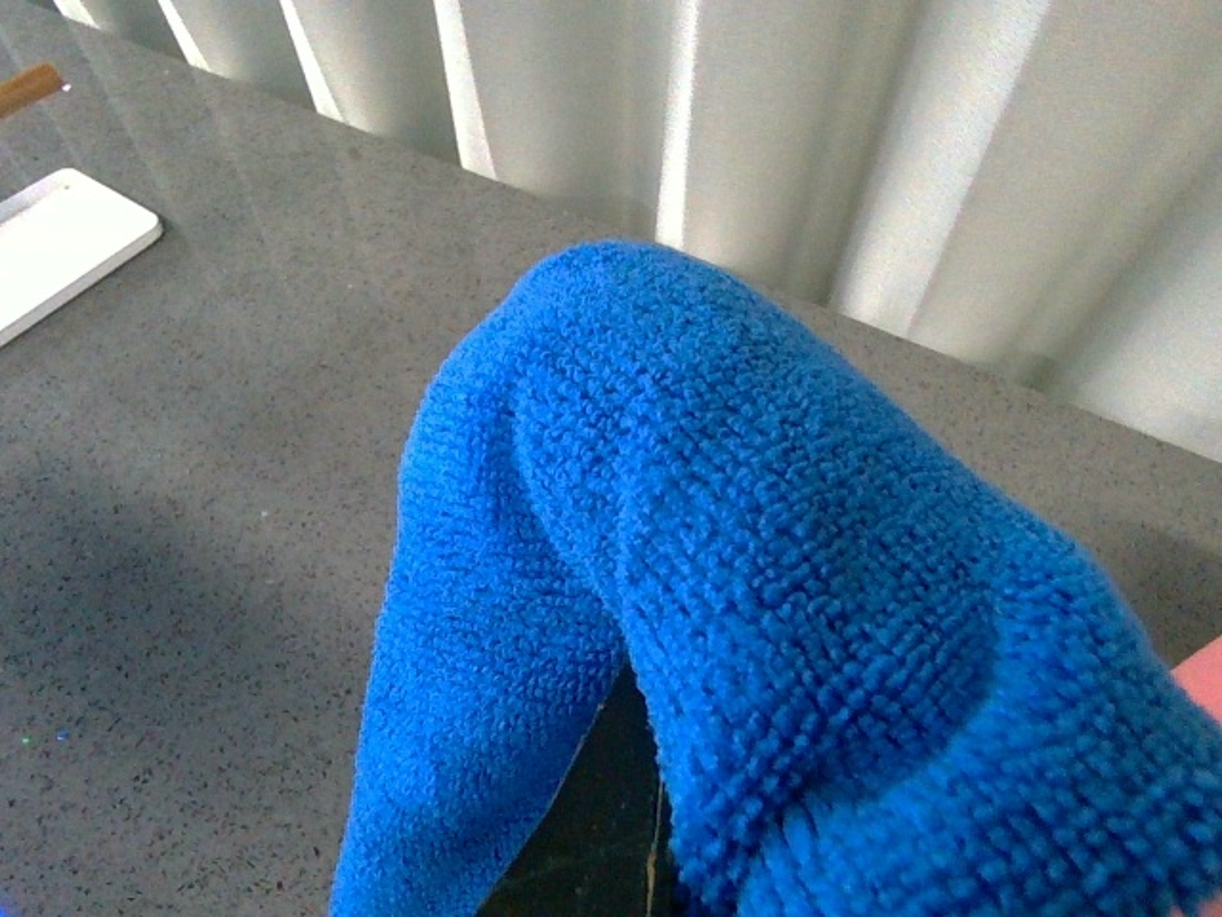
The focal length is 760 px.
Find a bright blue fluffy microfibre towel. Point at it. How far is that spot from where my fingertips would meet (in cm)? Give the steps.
Where the fingertips would meet: at (671, 638), depth ≈ 10.0 cm
Bright blue fluffy microfibre towel: at (919, 715), depth ≈ 6.1 cm
Ahead = object depth − fingertip depth = 6.1 − 10.0 = -3.9 cm
Right of the fingertips ≈ 1.7 cm
Down from the fingertips ≈ -0.3 cm
Distance = √(ahead² + right² + down²) = √((-3.9)² + 1.7² + (-0.3)²) = 4.3 cm
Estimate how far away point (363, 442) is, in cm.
43.1
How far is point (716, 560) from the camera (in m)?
0.07
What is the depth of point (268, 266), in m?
0.51
